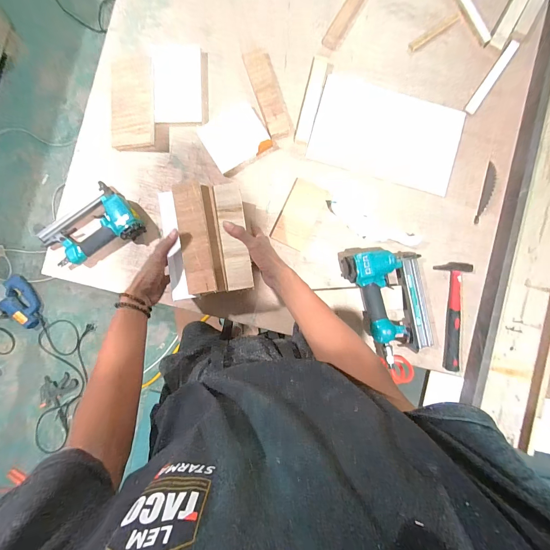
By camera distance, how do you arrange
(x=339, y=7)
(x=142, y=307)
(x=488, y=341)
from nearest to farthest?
(x=142, y=307), (x=488, y=341), (x=339, y=7)

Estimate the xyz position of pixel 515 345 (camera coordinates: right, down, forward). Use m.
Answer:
(0.537, 0.158, 0.624)

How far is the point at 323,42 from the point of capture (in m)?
0.668

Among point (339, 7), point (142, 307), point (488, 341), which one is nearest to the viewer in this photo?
point (142, 307)

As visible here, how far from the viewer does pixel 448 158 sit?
0.665 meters

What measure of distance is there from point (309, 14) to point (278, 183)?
1.384ft

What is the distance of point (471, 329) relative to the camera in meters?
0.643

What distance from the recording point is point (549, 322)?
0.629 meters

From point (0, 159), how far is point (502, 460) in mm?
2331

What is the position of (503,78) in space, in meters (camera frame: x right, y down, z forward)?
(0.567, -0.485, 0.690)

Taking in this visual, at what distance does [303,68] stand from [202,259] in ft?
1.730

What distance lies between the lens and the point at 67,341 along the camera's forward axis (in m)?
1.637

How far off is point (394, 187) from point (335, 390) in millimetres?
512

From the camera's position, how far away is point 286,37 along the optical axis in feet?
2.181

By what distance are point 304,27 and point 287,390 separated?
80.4 centimetres

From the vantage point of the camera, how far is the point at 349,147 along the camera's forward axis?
656 mm

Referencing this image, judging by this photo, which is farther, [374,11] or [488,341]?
[374,11]

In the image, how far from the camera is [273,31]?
2.175ft

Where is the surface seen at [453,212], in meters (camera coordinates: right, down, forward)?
(0.437, -0.153, 0.681)

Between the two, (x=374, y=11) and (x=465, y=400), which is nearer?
(x=465, y=400)

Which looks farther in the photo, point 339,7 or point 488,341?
point 339,7

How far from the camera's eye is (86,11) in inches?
66.31

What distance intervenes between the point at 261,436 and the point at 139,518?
0.414 feet
